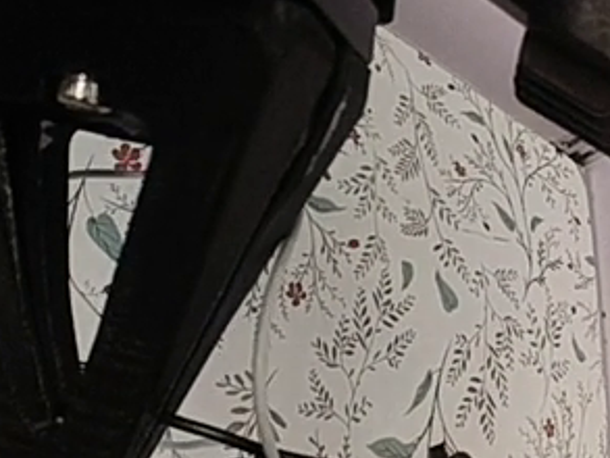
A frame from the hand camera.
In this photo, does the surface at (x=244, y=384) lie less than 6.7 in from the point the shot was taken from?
nope
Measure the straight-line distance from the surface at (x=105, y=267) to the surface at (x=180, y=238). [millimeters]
290 mm
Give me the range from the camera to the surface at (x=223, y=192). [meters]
Roughly 0.075 m from the viewpoint.
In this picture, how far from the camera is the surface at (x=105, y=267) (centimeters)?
Somewhere near 35.3 cm.
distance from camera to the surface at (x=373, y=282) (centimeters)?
Approximately 46.6 cm.
